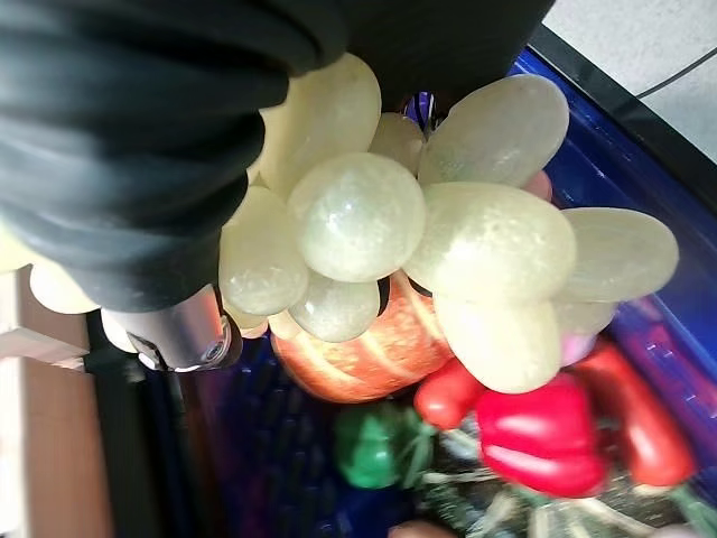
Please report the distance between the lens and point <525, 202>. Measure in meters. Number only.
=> 0.077
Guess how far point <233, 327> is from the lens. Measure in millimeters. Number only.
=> 94
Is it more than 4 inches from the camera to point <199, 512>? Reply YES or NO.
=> YES
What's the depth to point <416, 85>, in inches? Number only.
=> 3.3
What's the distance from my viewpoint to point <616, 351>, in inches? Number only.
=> 10.3
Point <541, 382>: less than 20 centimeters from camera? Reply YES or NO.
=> YES
